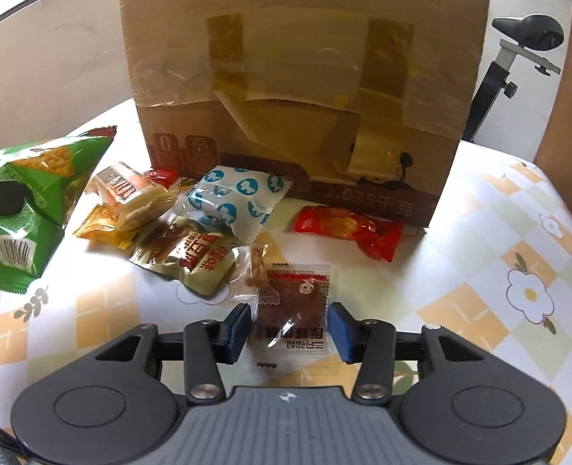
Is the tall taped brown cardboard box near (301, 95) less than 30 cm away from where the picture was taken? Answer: yes
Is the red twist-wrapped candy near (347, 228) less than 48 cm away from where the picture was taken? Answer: yes
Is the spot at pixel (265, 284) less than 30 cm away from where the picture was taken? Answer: yes
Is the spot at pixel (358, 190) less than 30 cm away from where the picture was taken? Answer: yes
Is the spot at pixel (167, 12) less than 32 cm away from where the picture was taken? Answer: yes
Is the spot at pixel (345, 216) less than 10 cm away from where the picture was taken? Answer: no
